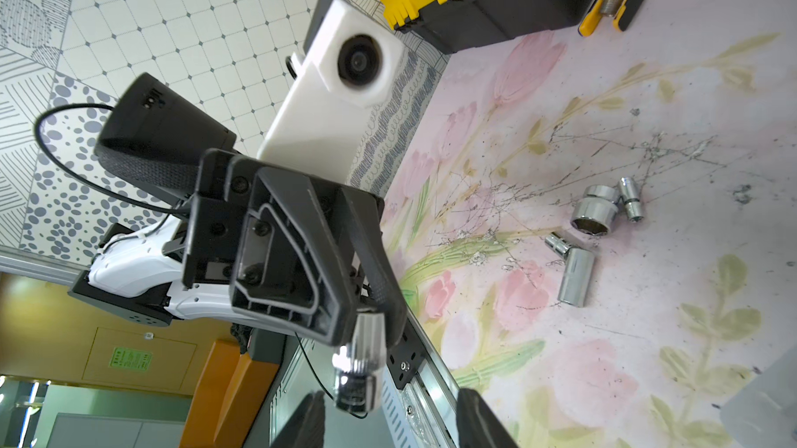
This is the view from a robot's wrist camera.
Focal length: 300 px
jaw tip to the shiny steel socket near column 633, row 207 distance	26 cm
